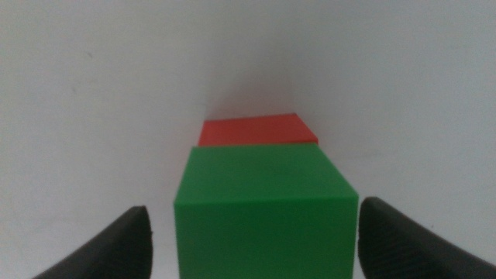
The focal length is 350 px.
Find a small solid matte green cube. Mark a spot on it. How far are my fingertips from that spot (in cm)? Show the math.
Where the fingertips would meet: pixel (262, 225), depth ≈ 11.9 cm
Small solid matte green cube: pixel (266, 204), depth ≈ 10.4 cm
Forward = object depth - fingertip depth = 10.4 - 11.9 = -1.5 cm
Right of the fingertips ≈ 0.1 cm
Down from the fingertips ≈ -1.0 cm
Total distance = sqrt(forward^2 + right^2 + down^2) = sqrt((-1.5)^2 + 0.1^2 + (-1.0)^2) = 1.8 cm
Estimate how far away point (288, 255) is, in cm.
10.8
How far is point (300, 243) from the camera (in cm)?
10.7
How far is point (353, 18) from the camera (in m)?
0.171
